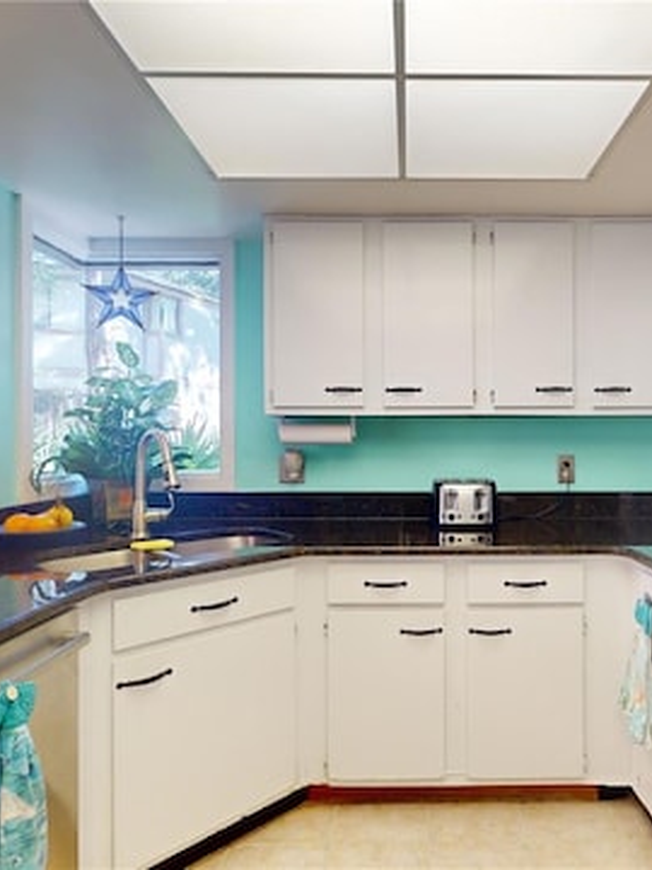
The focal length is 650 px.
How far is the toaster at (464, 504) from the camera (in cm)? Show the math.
Edges: (435, 503), (496, 503)
Real span ≈ 24.1 cm
Span in pixels = 496 − 435 = 61 px
Depth = focal length × real span / span in pixels = 650 × 24.1 / 61 = 256.8 cm
